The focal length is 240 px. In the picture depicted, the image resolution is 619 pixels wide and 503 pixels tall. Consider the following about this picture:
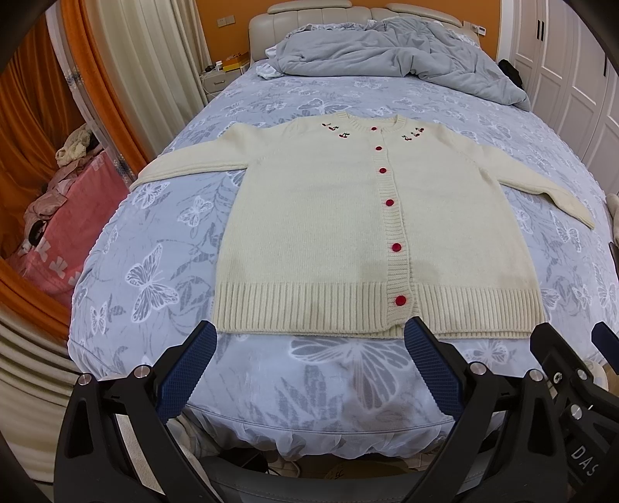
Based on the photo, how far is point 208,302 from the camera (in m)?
0.29

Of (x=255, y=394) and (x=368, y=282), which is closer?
(x=255, y=394)

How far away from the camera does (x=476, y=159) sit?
1.356 feet

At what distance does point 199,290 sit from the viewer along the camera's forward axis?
0.984ft

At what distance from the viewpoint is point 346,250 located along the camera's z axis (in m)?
0.30

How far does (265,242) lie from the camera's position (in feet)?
1.05

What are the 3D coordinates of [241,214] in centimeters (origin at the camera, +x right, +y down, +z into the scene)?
(-10.3, -5.7, 35.3)

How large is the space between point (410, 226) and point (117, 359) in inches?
18.77

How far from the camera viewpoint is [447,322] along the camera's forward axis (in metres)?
0.23

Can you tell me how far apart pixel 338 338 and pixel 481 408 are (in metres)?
0.21

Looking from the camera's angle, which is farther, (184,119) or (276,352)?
(184,119)

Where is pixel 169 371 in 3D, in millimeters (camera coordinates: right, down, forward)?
(-49, 42, 66)

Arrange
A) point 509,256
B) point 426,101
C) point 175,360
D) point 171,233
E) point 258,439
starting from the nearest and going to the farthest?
point 175,360, point 258,439, point 509,256, point 171,233, point 426,101

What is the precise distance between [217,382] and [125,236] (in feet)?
1.17

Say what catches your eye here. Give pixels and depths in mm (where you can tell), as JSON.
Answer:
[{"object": "crumpled grey duvet", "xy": [387, 50]}, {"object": "blue butterfly bedsheet", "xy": [155, 248], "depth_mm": 352}, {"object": "cream knit cardigan", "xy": [321, 232], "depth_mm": 320}]

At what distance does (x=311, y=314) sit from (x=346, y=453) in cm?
17.9

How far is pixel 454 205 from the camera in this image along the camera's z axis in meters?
0.33

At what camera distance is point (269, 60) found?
0.86m
